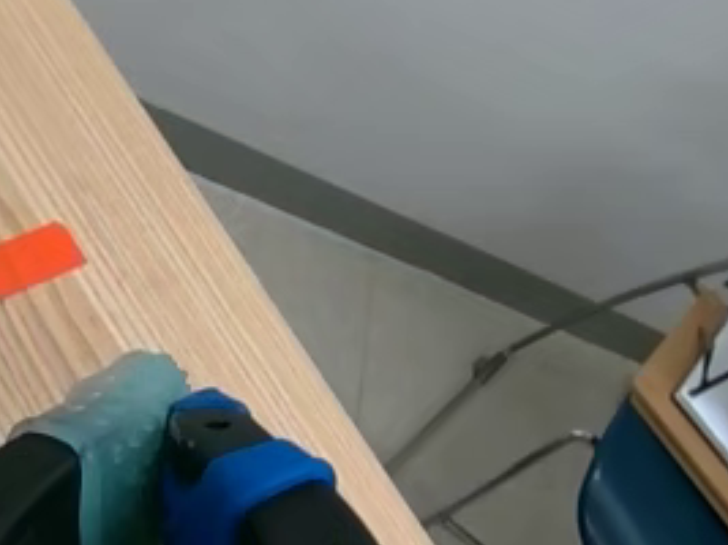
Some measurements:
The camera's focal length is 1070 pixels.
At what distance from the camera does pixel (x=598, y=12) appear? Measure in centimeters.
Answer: Around 119.1cm.
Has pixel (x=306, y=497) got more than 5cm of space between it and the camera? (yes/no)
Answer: Yes.
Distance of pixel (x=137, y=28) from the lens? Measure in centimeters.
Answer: Around 121.8cm.
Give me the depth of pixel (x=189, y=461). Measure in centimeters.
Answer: Around 10.9cm.
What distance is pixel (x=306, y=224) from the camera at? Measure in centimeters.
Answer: Around 150.8cm.
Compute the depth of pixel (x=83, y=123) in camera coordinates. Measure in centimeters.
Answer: Around 43.9cm.
